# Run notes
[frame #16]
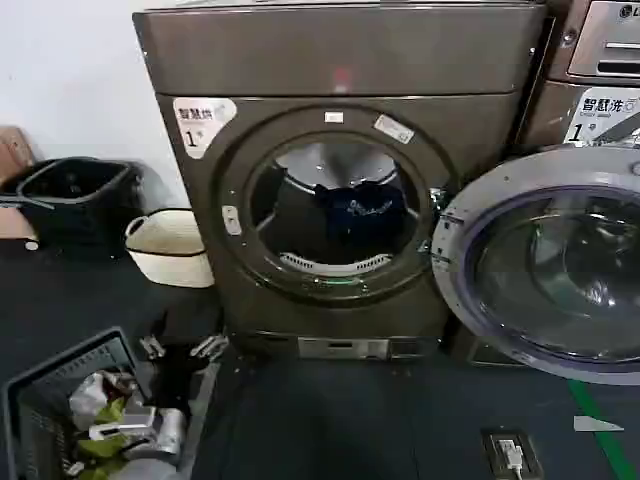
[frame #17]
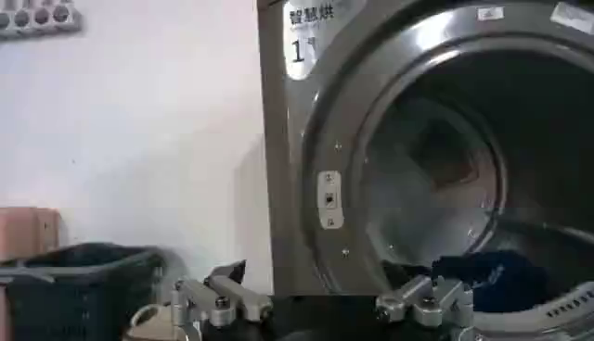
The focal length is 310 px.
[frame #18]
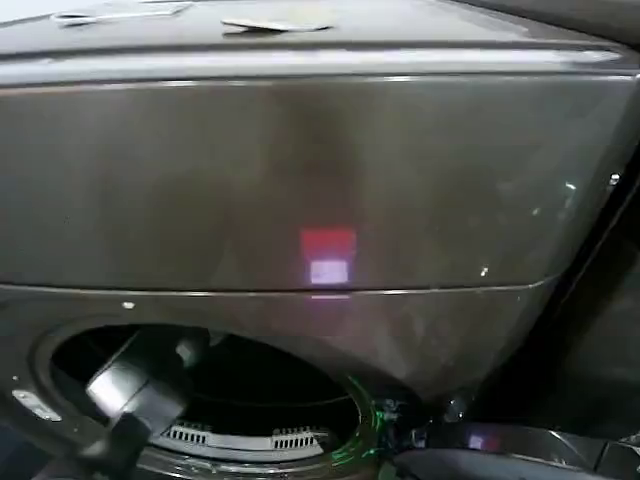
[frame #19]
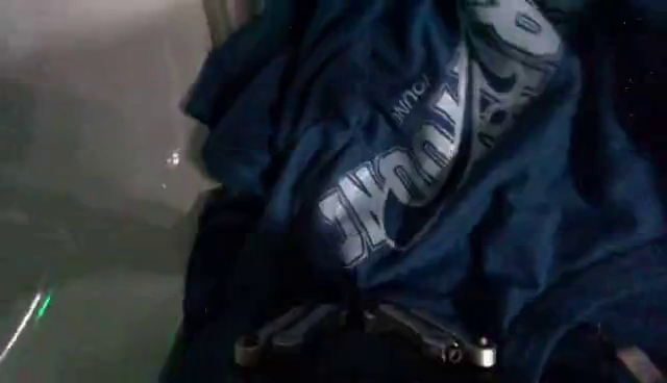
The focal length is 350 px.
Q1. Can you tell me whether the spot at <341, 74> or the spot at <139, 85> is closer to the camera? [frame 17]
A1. the spot at <341, 74>

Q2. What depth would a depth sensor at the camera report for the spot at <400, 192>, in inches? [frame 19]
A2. around 6.5 inches

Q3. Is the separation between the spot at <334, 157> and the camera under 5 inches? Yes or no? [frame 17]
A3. yes

